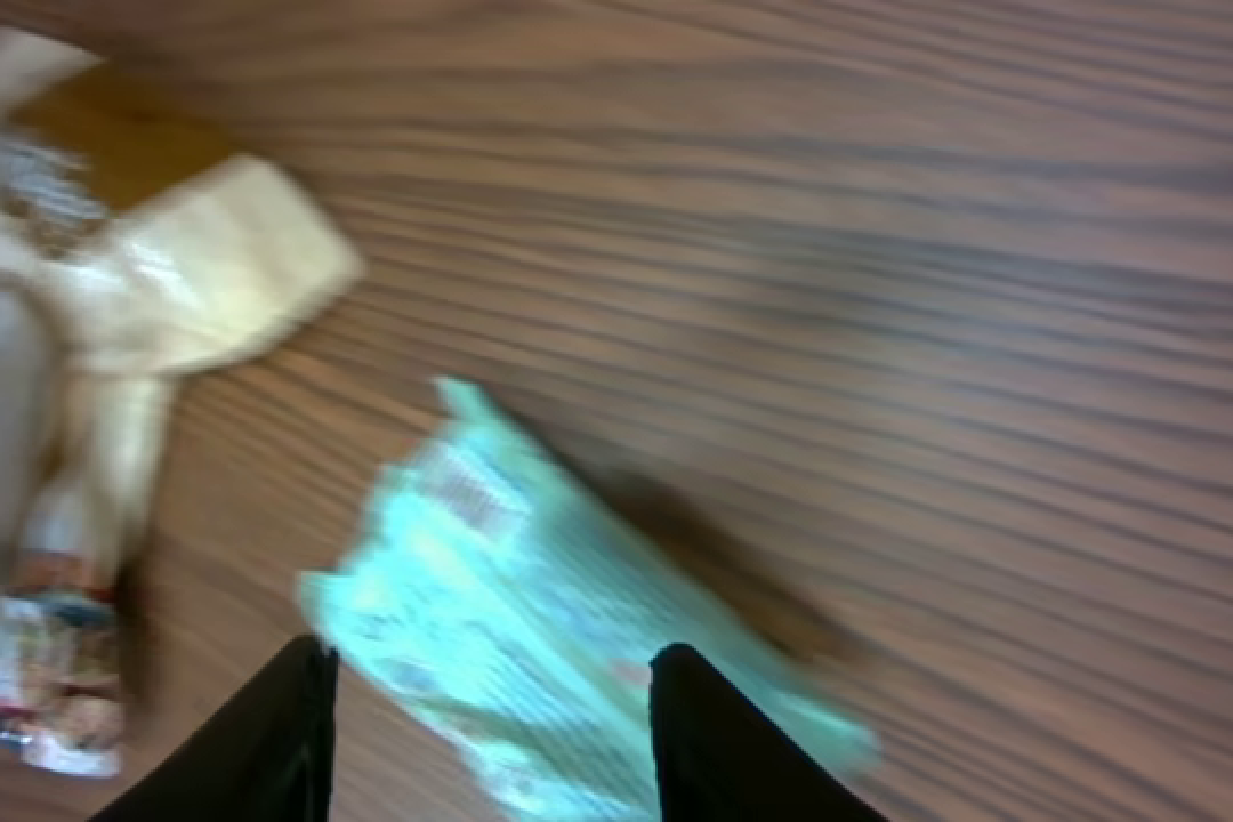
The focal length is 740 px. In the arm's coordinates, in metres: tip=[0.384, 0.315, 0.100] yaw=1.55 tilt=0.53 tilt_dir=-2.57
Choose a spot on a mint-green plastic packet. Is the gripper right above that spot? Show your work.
Mint-green plastic packet: at (503, 606)
Spot straight below the gripper: (632, 549)
Error right in the picture ≈ -0.032 m
Error up in the picture ≈ -0.015 m
Picture right, in the arm's axes = (cos(yaw), sin(yaw)) = (cos(1.55), sin(1.55)) = (0.021, 1.000)
Picture up, in the arm's axes = (-sin(yaw), cos(yaw)) = (-1.000, 0.021)
Move = error right × picture right + error up × picture up = -0.032 × (0.021, 1.000) + (-0.015) × (-1.000, 0.021) = (0.014, -0.032) m
Goal = tip + move = (0.384, 0.315) + (0.014, -0.032) = (0.398, 0.283) m
Length of the move = √(0.014² + (-0.032)²) = 0.035 m
Lined up (within 0.02 m)? 0.035 ≥ 0.02, so no
